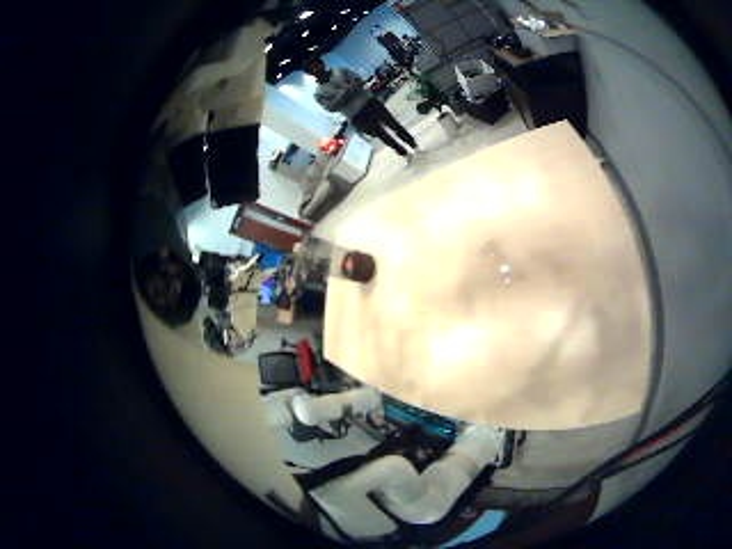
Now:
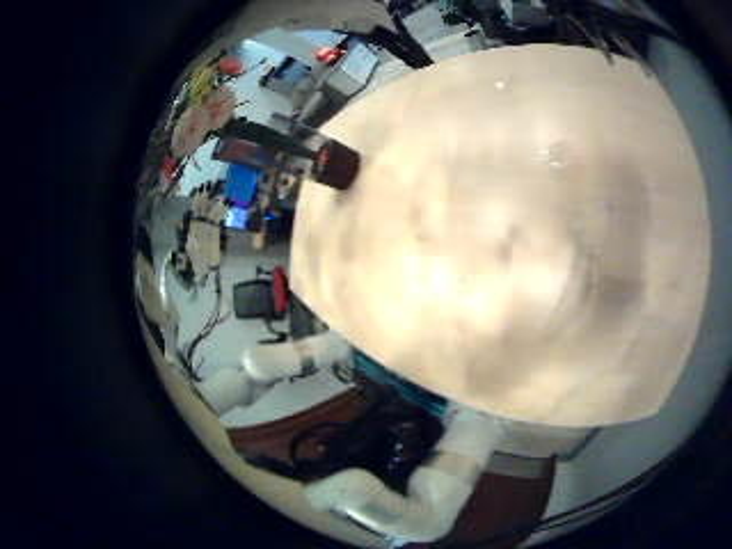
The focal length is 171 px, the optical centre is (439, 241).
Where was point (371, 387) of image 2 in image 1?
[399, 428]
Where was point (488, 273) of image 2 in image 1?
[458, 330]
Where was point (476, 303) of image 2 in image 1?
[455, 348]
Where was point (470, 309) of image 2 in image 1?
[452, 353]
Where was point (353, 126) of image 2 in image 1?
[366, 232]
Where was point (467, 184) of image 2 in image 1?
[440, 279]
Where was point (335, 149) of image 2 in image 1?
[357, 259]
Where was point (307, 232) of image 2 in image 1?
[338, 315]
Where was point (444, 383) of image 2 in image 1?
[447, 405]
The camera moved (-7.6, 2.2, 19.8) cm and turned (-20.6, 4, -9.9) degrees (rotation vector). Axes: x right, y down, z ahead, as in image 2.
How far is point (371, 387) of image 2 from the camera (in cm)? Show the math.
In image 1: (399, 428)
Lens distortion: too large to triangulate
Estimated depth ≈ 38.3 cm
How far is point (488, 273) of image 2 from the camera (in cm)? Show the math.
In image 1: (458, 330)
Lens distortion: small
Corrected for the turn = (458, 330) rotated by (20.6, -4, 9.9) degrees = (436, 262)
Disparity in x = 436 - 488 = -52 px
Pixels from centre = 436 - 439 = -3 px
Depth = (focal length · move right - pixels from centre · move ahead) / disparity = (171 · (-7.6) - (-3) · 19.8) / (-52) = (-1299.6 - (-59.4)) / (-52) = -1240.2 / (-52) = 23.9 cm
